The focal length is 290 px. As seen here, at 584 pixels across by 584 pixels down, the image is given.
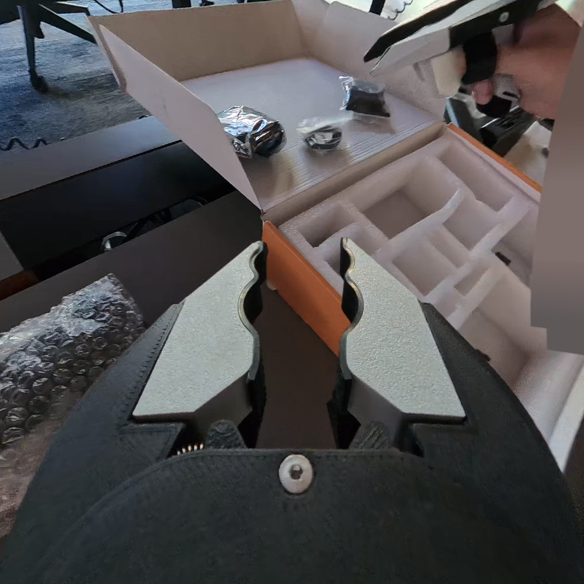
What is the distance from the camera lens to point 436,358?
0.246 ft

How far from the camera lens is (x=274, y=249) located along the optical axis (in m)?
0.27

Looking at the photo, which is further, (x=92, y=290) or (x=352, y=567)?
(x=92, y=290)

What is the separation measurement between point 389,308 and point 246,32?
21.10 inches

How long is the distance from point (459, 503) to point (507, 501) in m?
0.01

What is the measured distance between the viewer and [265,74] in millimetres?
419

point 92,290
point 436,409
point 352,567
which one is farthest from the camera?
point 92,290

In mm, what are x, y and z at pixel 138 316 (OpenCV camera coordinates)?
(-120, 17, 239)

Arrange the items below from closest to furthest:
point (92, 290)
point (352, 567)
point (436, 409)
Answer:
point (352, 567), point (436, 409), point (92, 290)

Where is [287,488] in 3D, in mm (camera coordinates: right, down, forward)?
(0, 34, 55)

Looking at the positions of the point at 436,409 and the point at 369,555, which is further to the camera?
the point at 436,409

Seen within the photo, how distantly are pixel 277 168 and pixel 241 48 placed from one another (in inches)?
11.29

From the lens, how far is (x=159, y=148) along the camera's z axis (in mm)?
386

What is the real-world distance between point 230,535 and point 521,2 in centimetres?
33.0

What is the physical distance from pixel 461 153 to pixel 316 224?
26.0 centimetres

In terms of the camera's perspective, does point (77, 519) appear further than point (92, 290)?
No

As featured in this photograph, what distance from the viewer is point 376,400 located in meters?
0.07

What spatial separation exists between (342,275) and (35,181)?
38.6cm

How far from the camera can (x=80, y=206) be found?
1.080 feet

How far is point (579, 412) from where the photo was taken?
0.23 meters

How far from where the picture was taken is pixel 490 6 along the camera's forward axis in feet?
0.64

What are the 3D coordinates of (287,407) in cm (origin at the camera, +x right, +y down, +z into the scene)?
(-0.3, 10.2, 27.4)

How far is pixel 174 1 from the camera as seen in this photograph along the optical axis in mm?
1170
